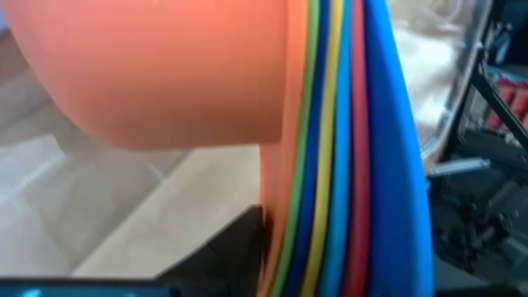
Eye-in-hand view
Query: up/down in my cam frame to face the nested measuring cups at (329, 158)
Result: up
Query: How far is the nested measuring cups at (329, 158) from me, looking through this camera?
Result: 0.071m
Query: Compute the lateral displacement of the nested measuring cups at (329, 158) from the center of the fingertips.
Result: right: 0.003m
